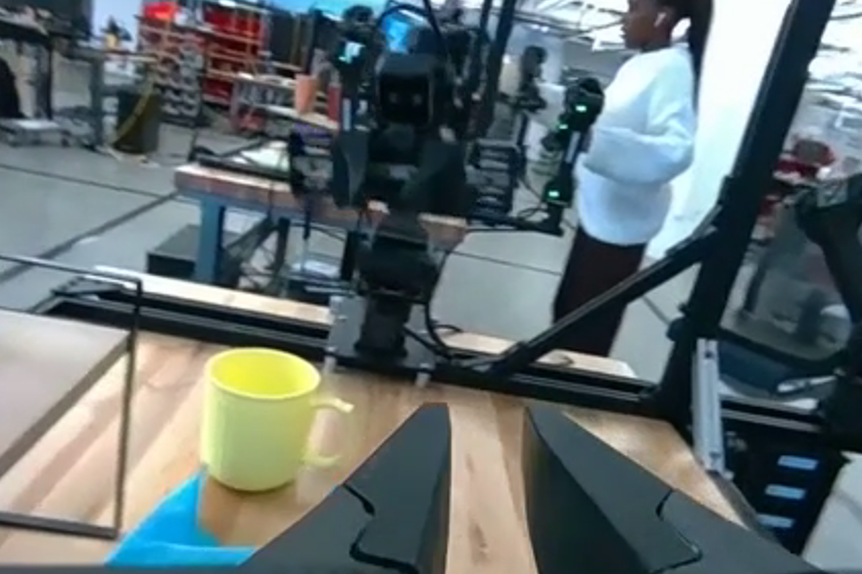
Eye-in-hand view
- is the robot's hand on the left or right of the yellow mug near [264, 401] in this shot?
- Right
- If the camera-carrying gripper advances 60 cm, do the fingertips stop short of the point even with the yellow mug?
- No
